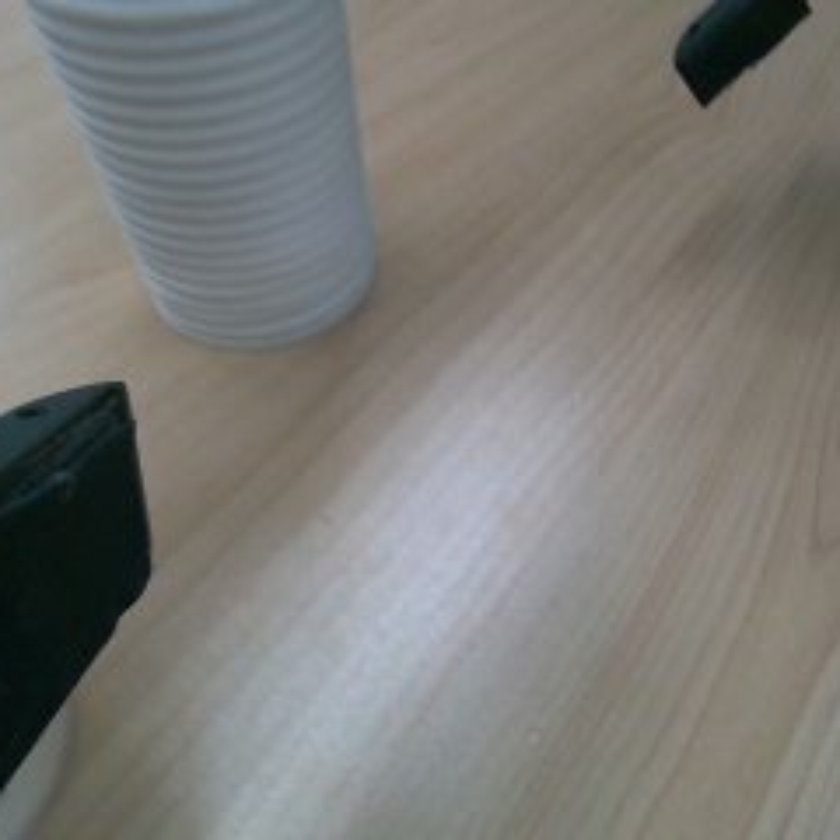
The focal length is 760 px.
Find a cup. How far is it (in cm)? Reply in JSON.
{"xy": [208, 82], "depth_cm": 16.4}
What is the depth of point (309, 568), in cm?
18.3
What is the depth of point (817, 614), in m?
0.176
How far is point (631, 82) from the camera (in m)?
0.325
